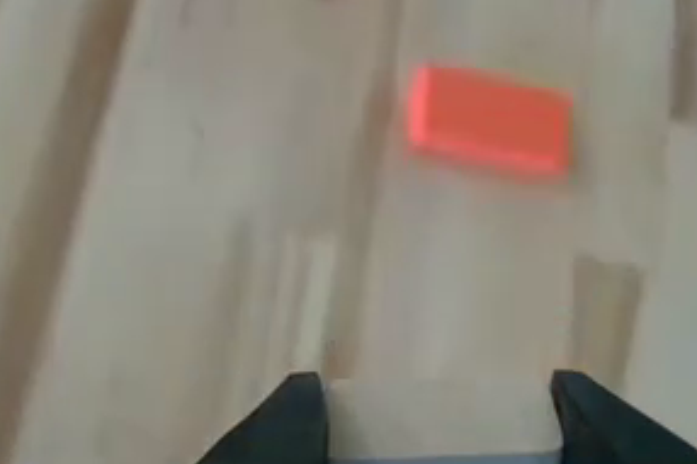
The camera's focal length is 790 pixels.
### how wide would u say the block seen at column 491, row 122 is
3.5 cm

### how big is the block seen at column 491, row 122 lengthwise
6.4 cm

